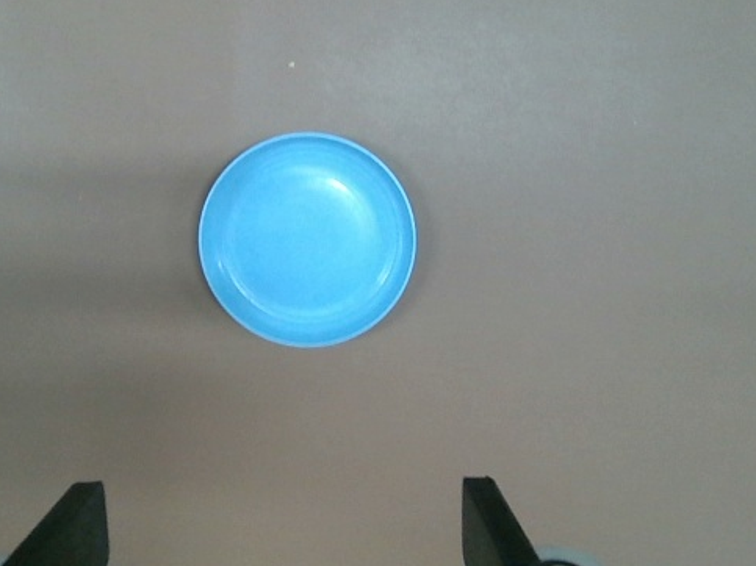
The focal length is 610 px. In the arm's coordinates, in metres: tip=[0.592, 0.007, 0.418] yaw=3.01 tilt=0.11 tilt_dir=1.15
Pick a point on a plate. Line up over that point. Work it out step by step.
Plate: pixel (309, 238)
Spot straight below the gripper: (322, 237)
Error right in the picture ~ -0.012 m
Error up in the picture ~ -0.001 m
Picture right, in the arm's axes = (cos(yaw), sin(yaw)) = (cos(3.01), sin(3.01)) = (-0.991, 0.131)
Picture up, in the arm's axes = (-sin(yaw), cos(yaw)) = (-0.131, -0.991)
Move = error right * picture right + error up * picture up = -0.012 * (-0.991, 0.131) + (-0.001) * (-0.131, -0.991) = (0.012, -0.001) m
New position = tip + move = (0.592, 0.007) + (0.012, -0.001) = (0.604, 0.006) m
Distance to move = sqrt(0.012**2 + (-0.001)**2) = 0.012 m
Lined up before moving (within 0.02 m)? 0.012 < 0.02, so yes
